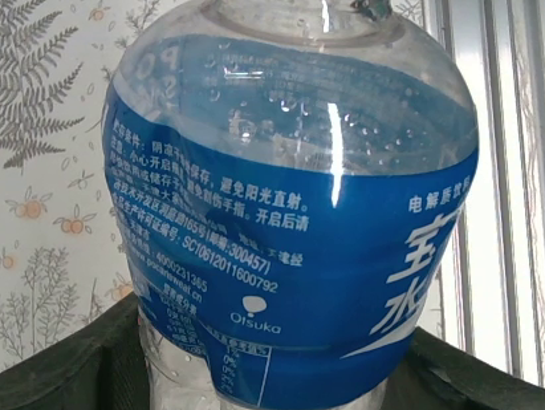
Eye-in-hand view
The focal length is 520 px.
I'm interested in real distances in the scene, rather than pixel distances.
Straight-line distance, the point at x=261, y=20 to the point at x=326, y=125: 2.1 cm.
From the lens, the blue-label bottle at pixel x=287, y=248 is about 6.8 cm away.
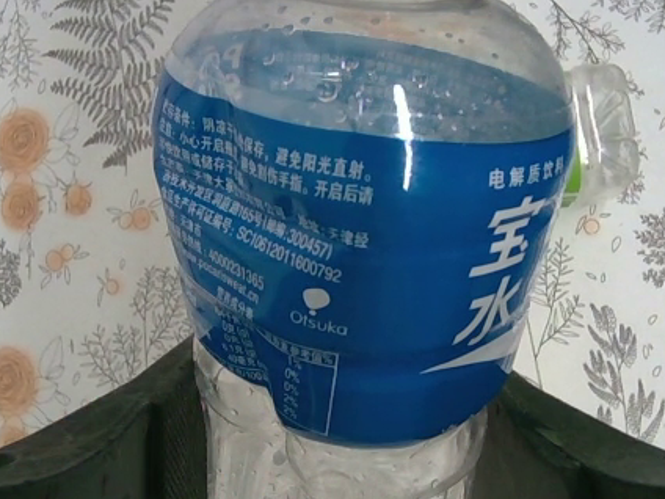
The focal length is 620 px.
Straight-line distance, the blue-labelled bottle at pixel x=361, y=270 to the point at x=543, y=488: 3.6 cm.
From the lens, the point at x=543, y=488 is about 7.5 cm away.
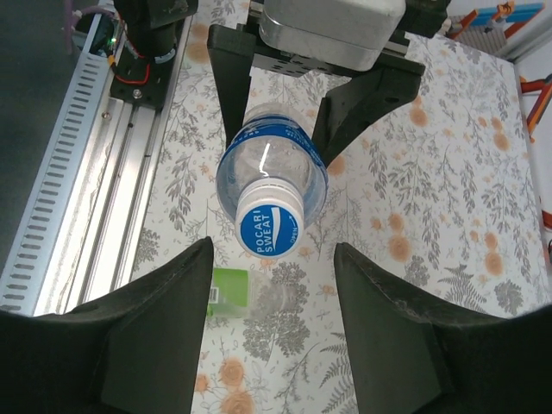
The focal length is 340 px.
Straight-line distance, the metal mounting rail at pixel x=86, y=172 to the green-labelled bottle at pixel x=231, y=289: 23.4 cm.
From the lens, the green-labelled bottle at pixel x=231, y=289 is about 38.0 cm away.
